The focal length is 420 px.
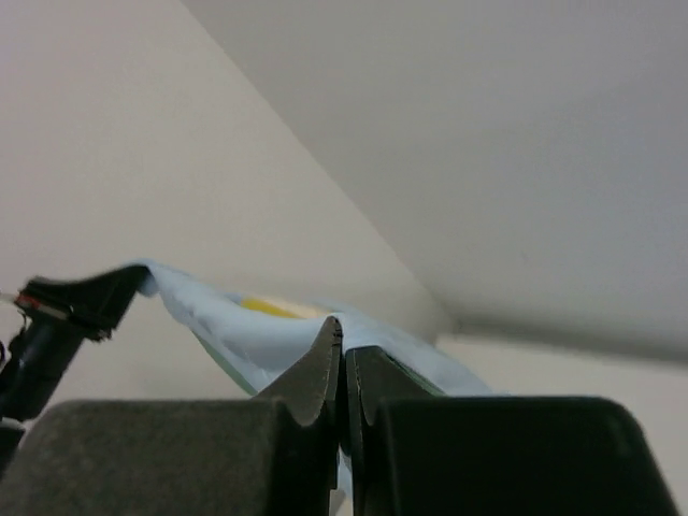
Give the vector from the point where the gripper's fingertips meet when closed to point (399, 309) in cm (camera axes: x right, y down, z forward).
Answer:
(13.4, 9.5, 91.4)

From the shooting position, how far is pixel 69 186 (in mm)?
711

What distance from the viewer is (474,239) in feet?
2.66

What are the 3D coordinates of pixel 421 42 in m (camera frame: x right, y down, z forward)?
(0.097, -0.283, 0.540)

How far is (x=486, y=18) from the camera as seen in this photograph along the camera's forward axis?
46.3 centimetres

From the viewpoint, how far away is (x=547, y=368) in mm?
754

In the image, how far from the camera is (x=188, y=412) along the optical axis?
1.33 inches

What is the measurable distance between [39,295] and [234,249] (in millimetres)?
434

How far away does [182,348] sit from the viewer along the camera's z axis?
0.80m

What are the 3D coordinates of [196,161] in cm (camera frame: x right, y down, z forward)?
(-29.0, -19.3, 81.4)

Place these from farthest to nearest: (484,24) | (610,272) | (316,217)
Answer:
(316,217)
(610,272)
(484,24)

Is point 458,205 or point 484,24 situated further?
point 458,205

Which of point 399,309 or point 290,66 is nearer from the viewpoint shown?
point 290,66

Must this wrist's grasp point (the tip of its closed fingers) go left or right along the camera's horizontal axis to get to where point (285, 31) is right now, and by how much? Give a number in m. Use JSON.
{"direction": "left", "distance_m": 0.098}

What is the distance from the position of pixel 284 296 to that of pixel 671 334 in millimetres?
697

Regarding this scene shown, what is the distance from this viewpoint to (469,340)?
3.153 feet

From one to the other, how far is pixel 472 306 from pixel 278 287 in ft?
1.54

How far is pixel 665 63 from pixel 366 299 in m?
0.73

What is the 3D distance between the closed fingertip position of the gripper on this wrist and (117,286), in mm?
421

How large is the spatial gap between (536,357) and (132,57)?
0.92 metres

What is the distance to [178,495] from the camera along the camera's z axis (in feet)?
0.10

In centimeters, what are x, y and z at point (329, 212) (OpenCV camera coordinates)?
(-3.9, -11.1, 95.2)

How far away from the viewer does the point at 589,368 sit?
0.70m

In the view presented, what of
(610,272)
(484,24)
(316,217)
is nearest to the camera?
(484,24)

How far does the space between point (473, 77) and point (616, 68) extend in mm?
163

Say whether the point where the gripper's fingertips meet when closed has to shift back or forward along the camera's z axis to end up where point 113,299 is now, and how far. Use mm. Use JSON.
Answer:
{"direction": "forward", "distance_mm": 328}

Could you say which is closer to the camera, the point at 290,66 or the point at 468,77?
the point at 468,77
